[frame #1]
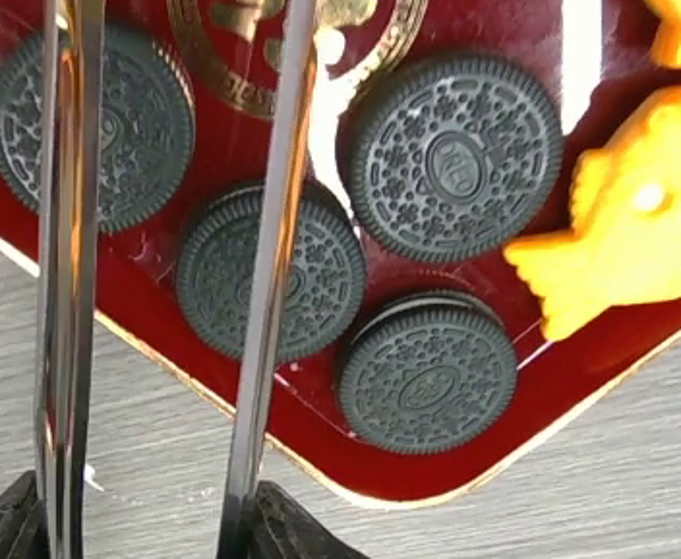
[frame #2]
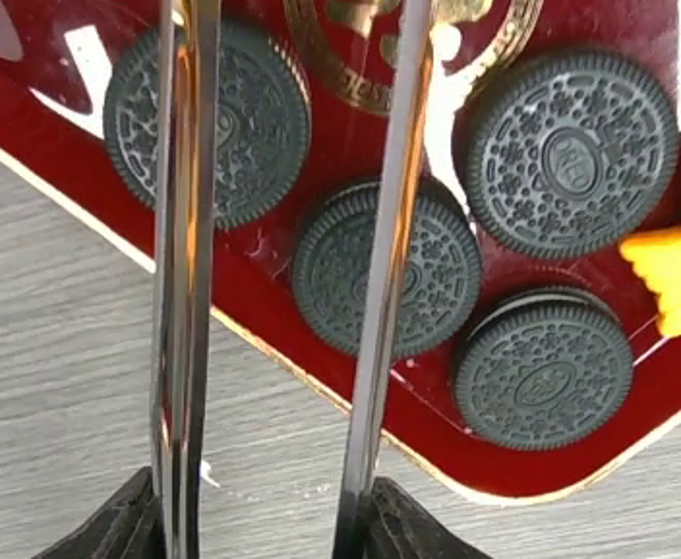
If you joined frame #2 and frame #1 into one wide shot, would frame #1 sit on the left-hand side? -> No
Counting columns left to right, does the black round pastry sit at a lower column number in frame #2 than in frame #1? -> No
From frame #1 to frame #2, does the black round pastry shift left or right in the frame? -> Right
